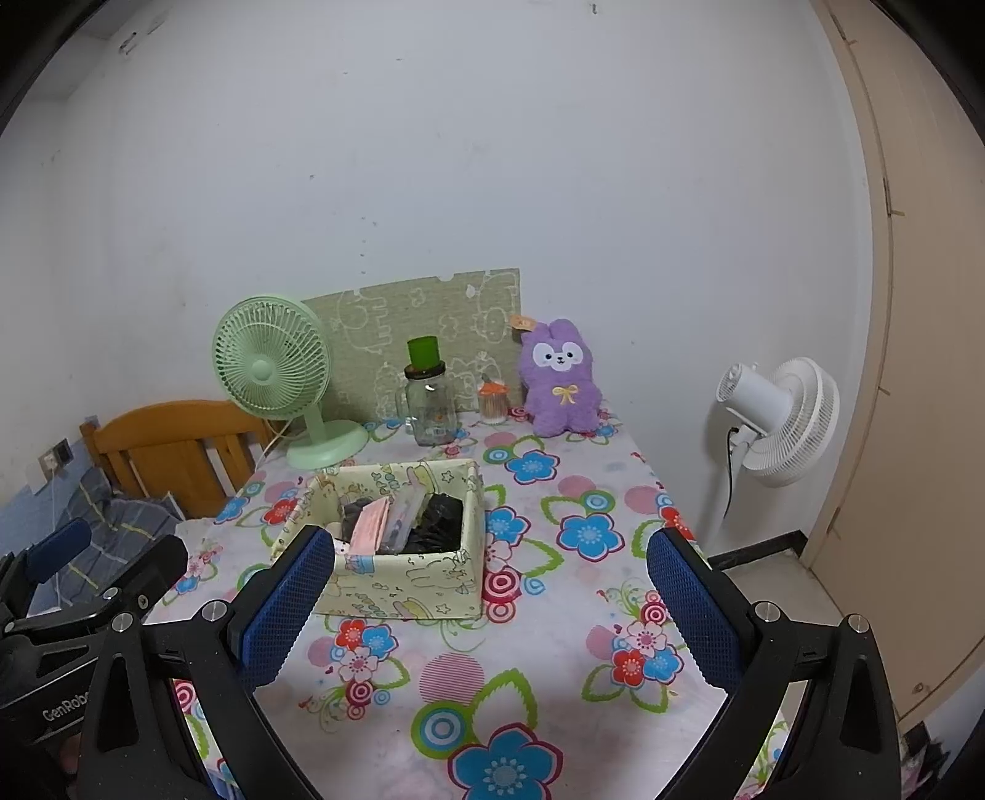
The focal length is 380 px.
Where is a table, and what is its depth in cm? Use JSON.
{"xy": [554, 688], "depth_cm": 25.9}
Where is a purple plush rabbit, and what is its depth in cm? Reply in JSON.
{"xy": [559, 379], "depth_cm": 64.4}
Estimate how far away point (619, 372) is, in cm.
77.4
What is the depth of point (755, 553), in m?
1.083
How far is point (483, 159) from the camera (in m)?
0.585
